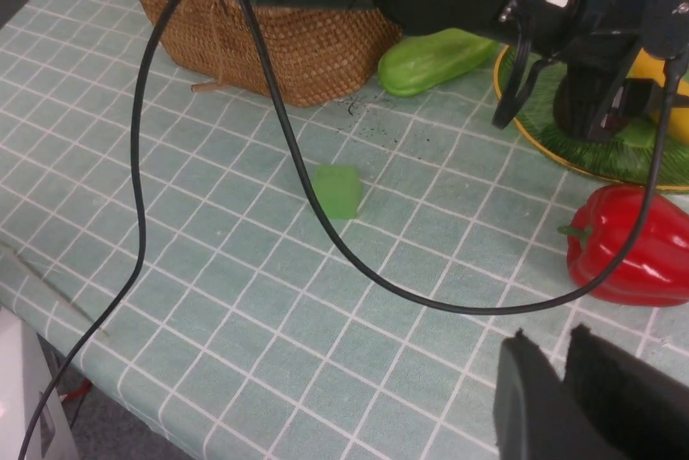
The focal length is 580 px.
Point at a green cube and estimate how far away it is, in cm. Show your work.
Location: (338, 190)
Edges: (336, 164), (336, 220)
Span in the image = 220 - 164 = 56 px
True span ~ 4.8 cm
Depth = focal length * true span / span in the image = 580 * 4.8 / 56 = 49.7 cm
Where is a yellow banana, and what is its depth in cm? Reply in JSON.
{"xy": [684, 121], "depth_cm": 45.4}
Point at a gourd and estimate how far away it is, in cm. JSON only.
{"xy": [433, 57], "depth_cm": 53.0}
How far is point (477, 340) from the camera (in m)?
0.426
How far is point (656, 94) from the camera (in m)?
0.392
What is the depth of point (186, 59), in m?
0.640
